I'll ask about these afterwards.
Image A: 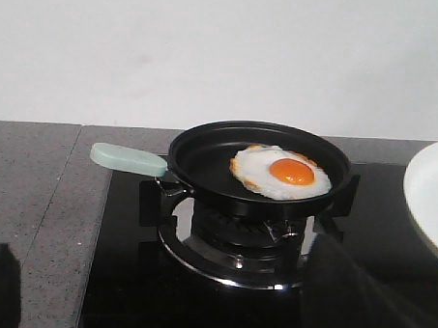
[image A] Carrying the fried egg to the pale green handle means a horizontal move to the left in the frame.
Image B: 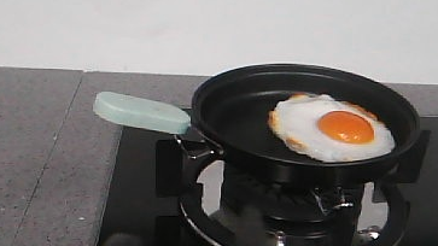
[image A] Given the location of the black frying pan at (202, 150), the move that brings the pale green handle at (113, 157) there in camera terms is 0.076 m right, 0.012 m up and 0.129 m forward.
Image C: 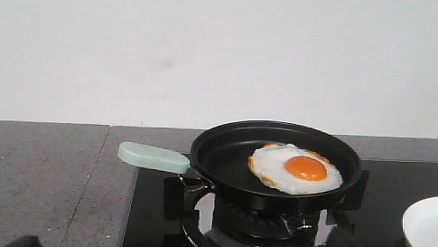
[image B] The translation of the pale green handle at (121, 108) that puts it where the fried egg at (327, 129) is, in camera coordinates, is 0.141 m right, 0.011 m down and 0.069 m forward.
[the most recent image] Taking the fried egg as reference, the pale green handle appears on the left side in the photo.
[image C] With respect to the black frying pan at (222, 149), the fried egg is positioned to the right in the frame.
